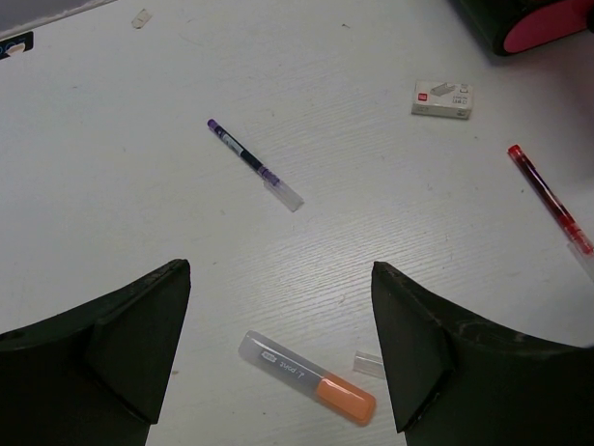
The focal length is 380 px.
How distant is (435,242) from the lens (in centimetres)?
33.7

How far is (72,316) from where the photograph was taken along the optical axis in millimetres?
88

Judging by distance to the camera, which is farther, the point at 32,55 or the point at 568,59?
the point at 32,55

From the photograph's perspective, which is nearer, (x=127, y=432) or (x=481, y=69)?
(x=127, y=432)

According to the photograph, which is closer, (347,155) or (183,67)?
(347,155)

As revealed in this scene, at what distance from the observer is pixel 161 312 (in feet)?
0.389

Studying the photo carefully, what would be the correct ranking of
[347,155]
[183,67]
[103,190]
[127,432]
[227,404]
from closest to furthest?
[127,432] → [227,404] → [347,155] → [103,190] → [183,67]

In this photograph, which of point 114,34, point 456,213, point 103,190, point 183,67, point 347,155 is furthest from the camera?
point 114,34

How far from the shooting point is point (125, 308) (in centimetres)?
9.4

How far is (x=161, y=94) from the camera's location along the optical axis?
44.1 centimetres

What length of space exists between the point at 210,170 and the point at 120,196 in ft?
0.332

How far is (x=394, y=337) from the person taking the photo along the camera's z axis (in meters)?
0.114

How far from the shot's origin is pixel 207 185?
389mm

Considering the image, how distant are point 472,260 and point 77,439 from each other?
0.320 meters

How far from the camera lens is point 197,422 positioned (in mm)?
312

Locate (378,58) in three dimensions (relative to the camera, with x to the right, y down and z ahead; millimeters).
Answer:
(89, -180, 416)

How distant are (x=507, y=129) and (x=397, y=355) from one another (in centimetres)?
33.4

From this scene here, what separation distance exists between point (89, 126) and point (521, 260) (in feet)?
1.553

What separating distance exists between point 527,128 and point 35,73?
583 mm

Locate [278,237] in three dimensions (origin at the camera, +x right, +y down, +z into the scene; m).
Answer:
(-0.017, 0.014, 0.359)

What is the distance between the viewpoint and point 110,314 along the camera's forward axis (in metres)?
0.089

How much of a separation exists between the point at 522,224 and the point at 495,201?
0.098 ft

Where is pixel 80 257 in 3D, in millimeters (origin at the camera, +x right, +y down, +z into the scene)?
(-221, 35, 381)
